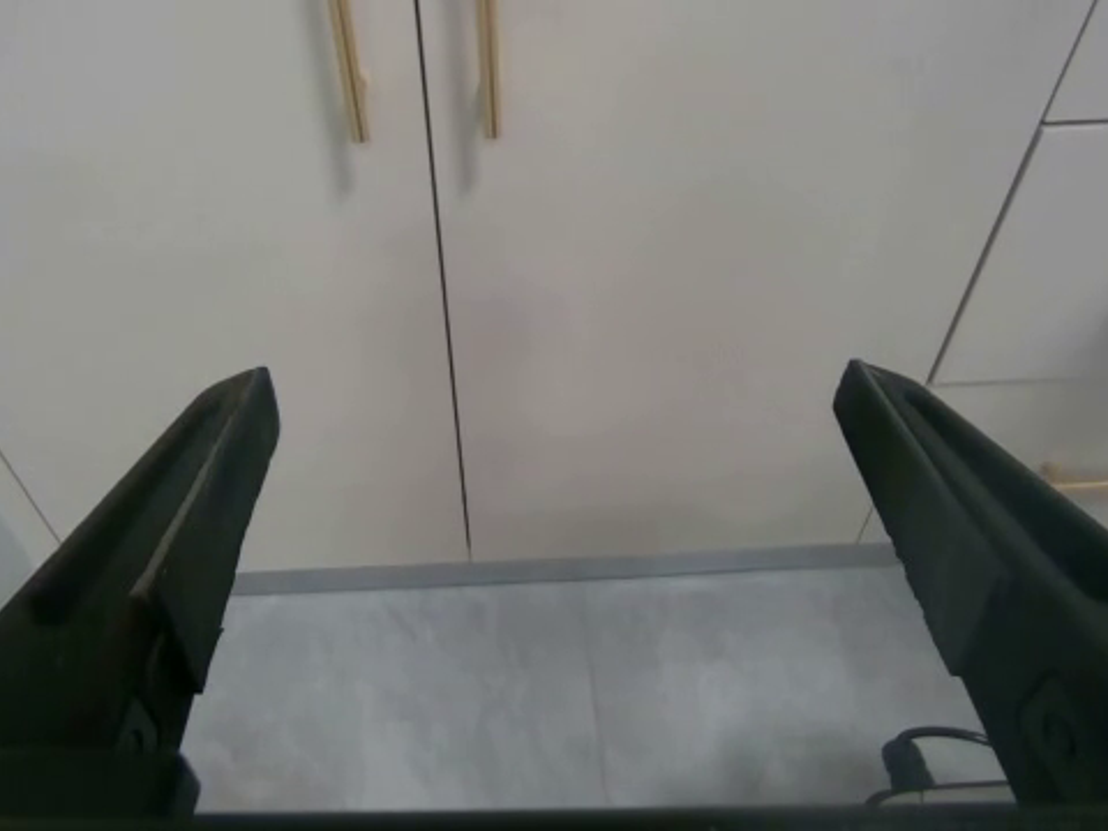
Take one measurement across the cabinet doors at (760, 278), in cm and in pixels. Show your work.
Physical size ≈ 40.1 cm
Edge pixels: (451, 278), (966, 278)
Size in the image = 966 - 451 = 515 px
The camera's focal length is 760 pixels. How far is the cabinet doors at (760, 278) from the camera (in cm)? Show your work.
Depth = focal length * physical size / size in the image = 760 * 40.1 / 515 = 59.2 cm
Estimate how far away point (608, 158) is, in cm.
51.5
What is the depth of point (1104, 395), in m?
0.675
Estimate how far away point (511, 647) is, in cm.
84.0
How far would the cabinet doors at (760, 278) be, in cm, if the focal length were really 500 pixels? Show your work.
Depth = focal length * physical size / size in the image = 500 * 40.1 / 515 = 38.9 cm
